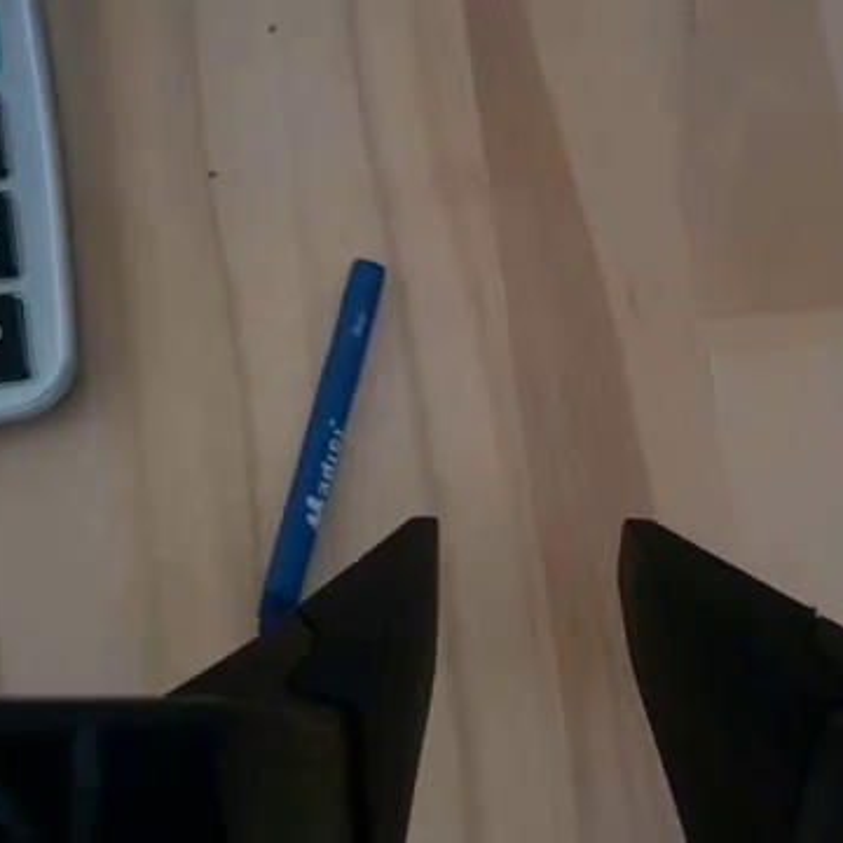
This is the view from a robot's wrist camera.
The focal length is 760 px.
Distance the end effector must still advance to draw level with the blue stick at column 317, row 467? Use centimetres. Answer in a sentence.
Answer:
The approach-axis offset between the TCP and the blue stick at column 317, row 467 is 5 centimetres.
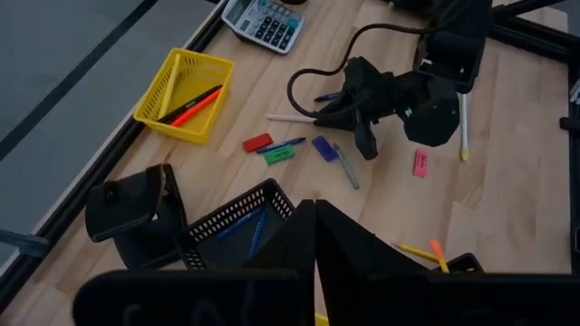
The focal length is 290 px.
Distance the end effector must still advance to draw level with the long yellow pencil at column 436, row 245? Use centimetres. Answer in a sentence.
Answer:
The approach-axis offset between the TCP and the long yellow pencil at column 436, row 245 is 24 centimetres.
